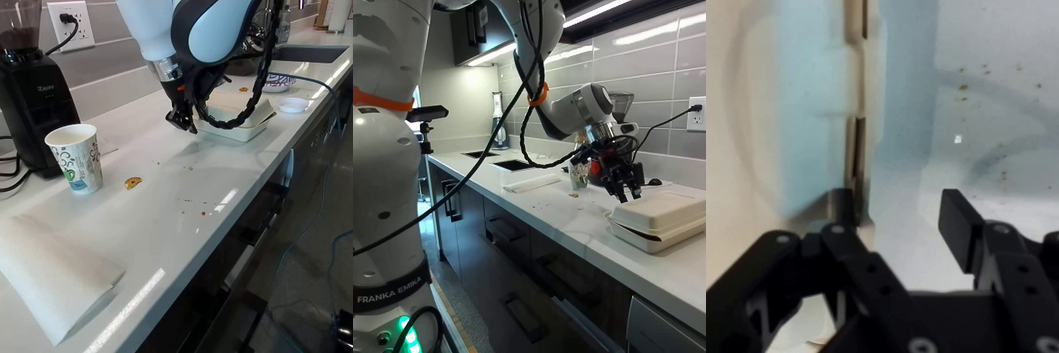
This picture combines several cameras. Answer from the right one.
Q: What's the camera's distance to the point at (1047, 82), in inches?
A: 6.6 inches
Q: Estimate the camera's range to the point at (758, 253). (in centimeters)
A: 10.5 centimeters
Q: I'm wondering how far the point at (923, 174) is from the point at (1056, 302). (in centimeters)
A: 11.8 centimeters
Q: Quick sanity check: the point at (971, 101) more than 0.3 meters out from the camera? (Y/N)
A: N
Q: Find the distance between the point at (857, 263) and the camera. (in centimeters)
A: 9.8 centimeters
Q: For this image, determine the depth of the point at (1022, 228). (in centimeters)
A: 19.3 centimeters
